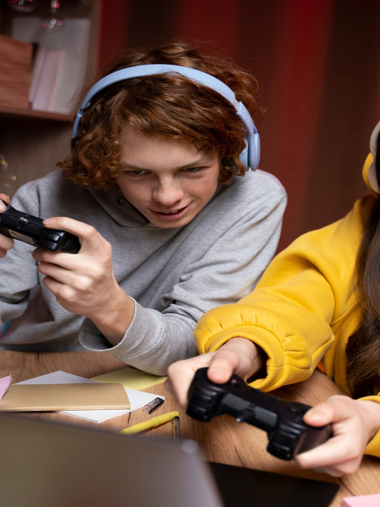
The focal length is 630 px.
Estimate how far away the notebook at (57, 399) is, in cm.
87.7
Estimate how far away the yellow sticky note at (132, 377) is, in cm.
103.0
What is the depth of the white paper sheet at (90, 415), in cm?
91.6
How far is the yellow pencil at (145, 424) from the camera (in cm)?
78.7
